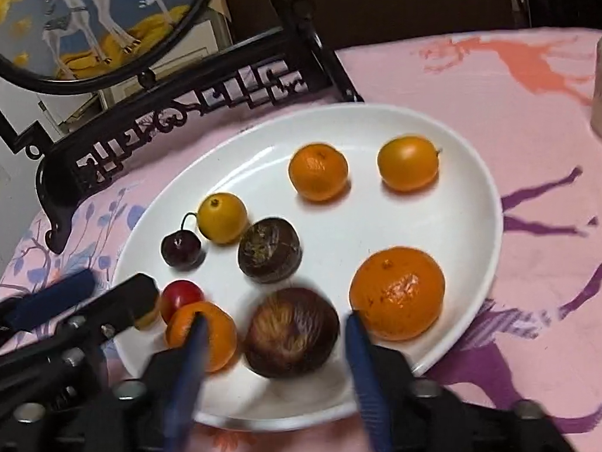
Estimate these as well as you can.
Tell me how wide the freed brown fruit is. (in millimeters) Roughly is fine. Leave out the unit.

36

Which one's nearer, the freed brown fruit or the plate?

freed brown fruit

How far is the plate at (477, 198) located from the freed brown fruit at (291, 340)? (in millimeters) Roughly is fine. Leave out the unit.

131

